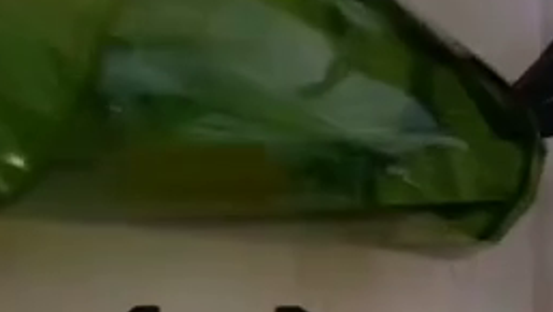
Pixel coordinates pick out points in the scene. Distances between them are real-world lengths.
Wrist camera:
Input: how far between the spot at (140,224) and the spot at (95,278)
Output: 2.1 cm
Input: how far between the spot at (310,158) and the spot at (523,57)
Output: 21.6 cm
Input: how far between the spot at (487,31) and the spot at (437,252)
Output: 12.1 cm
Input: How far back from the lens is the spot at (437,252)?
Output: 27.9 cm
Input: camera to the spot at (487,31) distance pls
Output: 34.6 cm
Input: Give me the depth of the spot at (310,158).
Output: 18.0 cm
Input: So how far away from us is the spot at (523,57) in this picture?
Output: 36.1 cm
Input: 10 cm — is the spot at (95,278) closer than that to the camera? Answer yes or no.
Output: no
